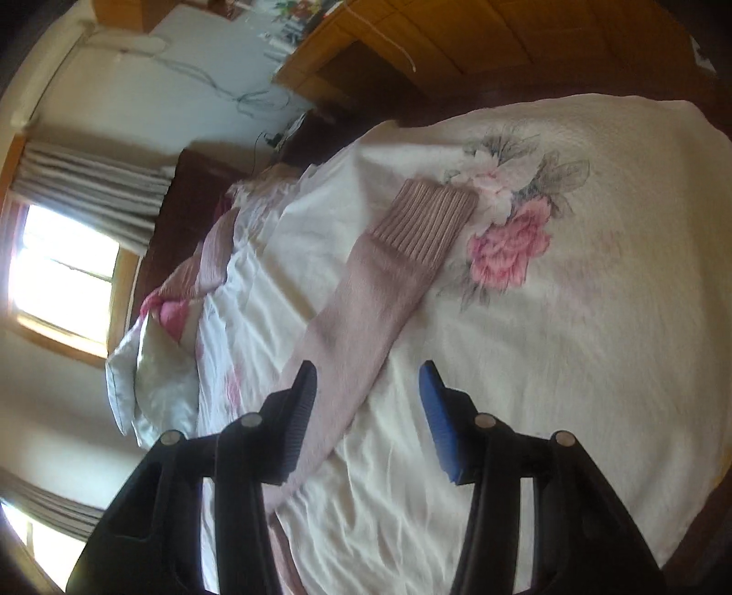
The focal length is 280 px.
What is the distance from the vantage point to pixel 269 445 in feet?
0.218

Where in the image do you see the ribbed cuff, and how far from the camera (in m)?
(423,220), 0.245 m

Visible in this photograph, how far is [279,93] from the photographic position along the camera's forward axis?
1.541 metres

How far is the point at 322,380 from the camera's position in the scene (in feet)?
0.977

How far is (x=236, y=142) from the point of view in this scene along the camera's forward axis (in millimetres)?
1544

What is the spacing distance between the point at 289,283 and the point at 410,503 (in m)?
0.332

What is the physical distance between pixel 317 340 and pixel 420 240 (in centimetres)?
16.5

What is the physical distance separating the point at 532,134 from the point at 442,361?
0.694ft

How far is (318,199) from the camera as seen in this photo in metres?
0.428

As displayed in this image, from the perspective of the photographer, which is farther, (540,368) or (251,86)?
(251,86)

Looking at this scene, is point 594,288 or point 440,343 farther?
point 440,343

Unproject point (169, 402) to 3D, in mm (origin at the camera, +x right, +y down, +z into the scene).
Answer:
(-789, 419, 852)

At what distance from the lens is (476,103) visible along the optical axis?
90.8cm

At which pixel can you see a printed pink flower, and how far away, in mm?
(510,247), 177 mm

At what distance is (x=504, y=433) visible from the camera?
0.066 m

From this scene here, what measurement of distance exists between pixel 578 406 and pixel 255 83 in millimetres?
2236

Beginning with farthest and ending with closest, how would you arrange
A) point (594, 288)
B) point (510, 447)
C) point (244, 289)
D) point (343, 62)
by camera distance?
point (343, 62) > point (244, 289) > point (594, 288) > point (510, 447)

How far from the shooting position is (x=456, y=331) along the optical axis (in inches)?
7.69

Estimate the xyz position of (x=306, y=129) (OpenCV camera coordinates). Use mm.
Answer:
(-374, -1036, 1471)
